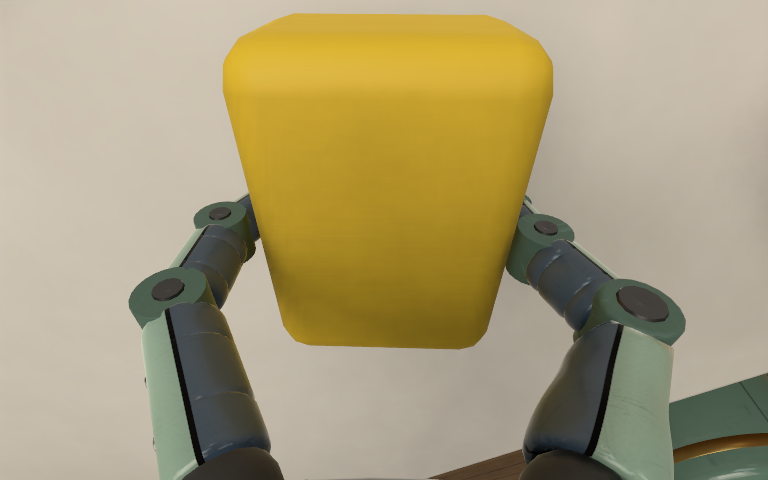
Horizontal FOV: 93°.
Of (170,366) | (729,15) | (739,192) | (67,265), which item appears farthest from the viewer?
(67,265)

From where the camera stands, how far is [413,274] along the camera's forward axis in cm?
7.7

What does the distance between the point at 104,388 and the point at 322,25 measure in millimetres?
337

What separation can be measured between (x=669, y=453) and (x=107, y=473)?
0.54m

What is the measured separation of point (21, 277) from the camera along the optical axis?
205 millimetres

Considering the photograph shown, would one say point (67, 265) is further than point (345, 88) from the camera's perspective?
Yes

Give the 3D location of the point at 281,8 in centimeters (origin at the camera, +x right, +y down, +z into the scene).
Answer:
(-3.5, -7.8, 12.2)

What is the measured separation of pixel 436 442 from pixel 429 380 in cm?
10.5

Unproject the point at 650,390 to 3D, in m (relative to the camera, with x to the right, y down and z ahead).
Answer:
(0.034, 0.019, 0.047)

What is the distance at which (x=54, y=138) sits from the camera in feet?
0.50

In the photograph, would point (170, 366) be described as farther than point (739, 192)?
No

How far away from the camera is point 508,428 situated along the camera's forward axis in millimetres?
310

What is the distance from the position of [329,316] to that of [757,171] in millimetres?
194

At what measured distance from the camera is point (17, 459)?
0.37 metres

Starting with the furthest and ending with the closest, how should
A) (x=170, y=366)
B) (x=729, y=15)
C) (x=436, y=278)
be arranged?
(x=729, y=15)
(x=436, y=278)
(x=170, y=366)

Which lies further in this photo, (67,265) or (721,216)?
(67,265)

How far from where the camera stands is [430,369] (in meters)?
0.26

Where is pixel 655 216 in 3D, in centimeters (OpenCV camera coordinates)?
(12.9, -1.1, 17.2)

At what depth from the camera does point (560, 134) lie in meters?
0.15

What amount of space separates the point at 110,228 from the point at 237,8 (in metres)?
0.13

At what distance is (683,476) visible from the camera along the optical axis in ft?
1.13

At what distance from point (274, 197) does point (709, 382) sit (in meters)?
0.34

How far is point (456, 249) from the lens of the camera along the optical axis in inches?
2.84
